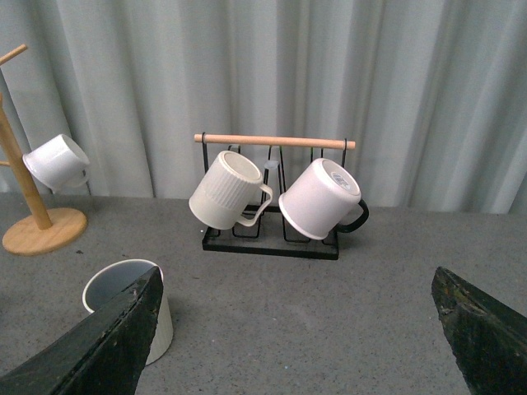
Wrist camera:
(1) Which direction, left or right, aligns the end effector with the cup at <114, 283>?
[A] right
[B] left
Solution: B
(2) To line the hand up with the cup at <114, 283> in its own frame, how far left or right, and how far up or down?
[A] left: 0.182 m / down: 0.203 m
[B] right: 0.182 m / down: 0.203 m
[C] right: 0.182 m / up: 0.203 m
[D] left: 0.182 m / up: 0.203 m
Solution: A
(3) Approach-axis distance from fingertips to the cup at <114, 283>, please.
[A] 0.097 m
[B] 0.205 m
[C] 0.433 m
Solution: B
